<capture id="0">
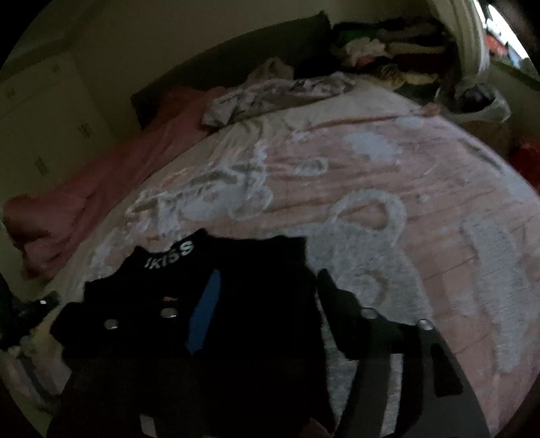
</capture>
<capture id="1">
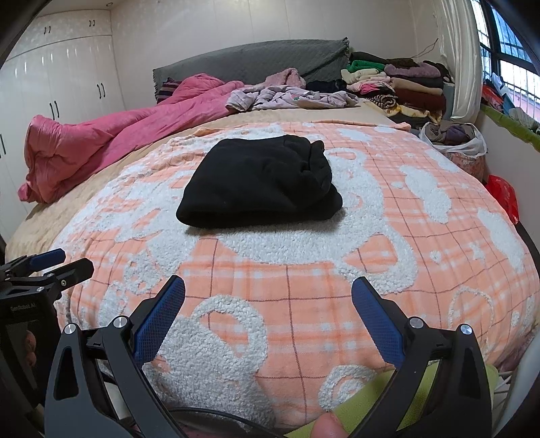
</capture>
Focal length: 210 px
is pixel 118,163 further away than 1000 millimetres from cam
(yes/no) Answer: No.
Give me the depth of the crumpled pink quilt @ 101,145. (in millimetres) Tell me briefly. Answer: Close to 699 millimetres.
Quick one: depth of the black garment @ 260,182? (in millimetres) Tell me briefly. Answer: That's 246 millimetres.
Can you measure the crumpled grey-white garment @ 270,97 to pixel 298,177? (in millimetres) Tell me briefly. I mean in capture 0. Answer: Straight line: 617 millimetres.
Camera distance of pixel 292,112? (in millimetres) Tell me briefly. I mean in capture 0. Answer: 660 millimetres from the camera.
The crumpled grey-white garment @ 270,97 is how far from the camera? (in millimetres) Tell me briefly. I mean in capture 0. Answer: 759 millimetres, roughly.
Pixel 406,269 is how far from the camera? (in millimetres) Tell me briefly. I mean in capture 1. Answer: 180 millimetres or so.
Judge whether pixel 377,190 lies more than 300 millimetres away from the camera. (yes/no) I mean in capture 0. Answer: No.
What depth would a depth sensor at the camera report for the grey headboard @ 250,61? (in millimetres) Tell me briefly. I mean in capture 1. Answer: Looks like 1602 millimetres.
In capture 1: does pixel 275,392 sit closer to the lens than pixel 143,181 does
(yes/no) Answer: Yes.
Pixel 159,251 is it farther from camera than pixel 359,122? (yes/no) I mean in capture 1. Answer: No.
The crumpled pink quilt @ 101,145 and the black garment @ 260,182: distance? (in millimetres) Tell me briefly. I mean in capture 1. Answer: Close to 960 millimetres.
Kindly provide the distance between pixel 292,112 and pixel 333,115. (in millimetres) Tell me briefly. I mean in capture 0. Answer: Just about 177 millimetres.
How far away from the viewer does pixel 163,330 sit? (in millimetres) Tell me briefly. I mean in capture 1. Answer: It's roughly 78 millimetres from the lens.
